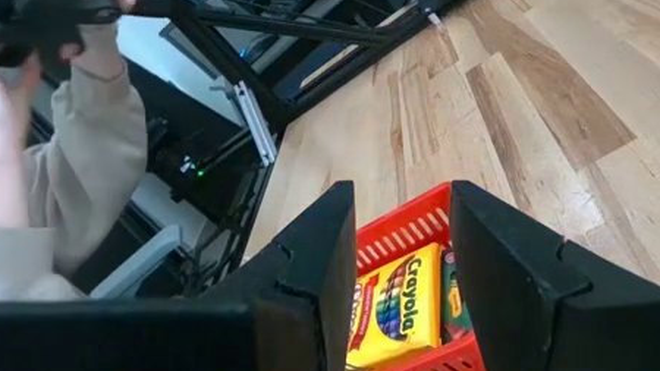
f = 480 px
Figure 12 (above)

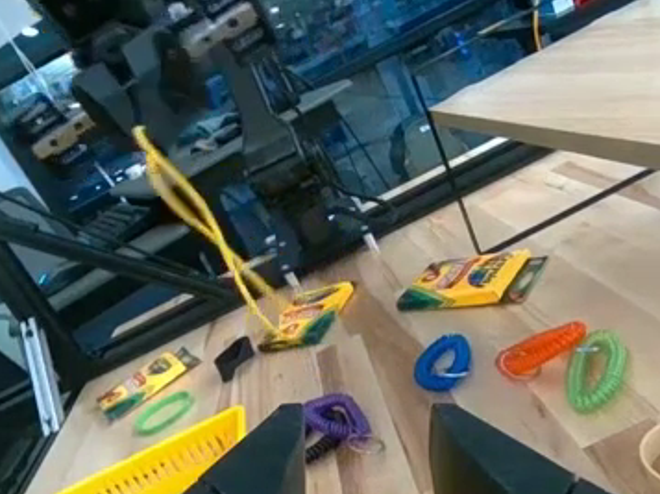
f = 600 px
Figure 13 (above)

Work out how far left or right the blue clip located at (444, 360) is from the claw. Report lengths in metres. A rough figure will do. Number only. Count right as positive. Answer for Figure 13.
0.07
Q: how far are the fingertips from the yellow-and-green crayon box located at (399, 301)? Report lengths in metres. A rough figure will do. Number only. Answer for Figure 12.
0.18
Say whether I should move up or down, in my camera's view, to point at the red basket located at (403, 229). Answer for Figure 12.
down
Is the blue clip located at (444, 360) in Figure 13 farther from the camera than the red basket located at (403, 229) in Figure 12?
Yes
